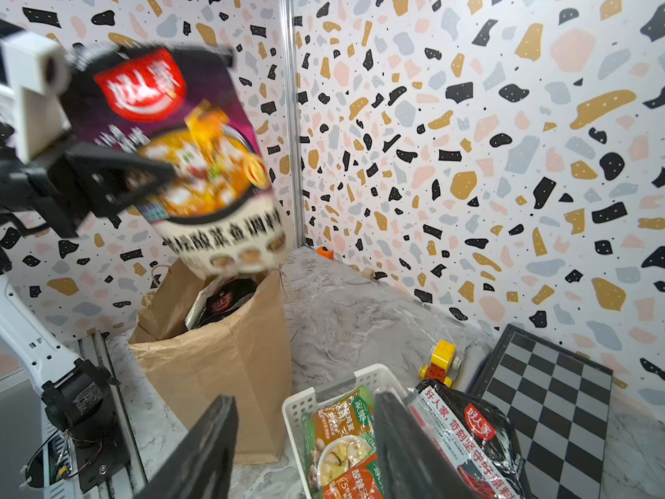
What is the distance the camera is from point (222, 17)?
2.369 feet

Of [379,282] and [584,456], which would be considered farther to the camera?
[379,282]

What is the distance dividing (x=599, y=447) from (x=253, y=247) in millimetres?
604

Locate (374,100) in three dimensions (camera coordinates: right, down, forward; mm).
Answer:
(107, -371, 755)

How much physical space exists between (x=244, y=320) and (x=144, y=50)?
288mm

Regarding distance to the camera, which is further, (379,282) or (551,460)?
(379,282)

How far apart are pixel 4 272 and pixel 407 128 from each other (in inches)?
33.45

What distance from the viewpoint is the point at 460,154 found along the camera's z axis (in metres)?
0.67

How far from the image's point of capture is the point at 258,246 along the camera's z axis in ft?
0.96

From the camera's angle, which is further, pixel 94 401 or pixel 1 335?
pixel 94 401

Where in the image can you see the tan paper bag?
(215, 358)

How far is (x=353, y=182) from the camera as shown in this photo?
888mm

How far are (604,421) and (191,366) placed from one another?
669 millimetres

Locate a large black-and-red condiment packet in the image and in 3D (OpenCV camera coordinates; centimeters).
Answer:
(490, 436), at (20.5, 23.0, 39.1)

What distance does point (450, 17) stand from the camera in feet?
1.95

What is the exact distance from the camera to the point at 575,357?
0.63m

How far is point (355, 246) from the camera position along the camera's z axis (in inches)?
38.35

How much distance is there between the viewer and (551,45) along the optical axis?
0.52m

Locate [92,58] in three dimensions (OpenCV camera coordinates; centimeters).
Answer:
(-19.7, -14.6, 20.9)
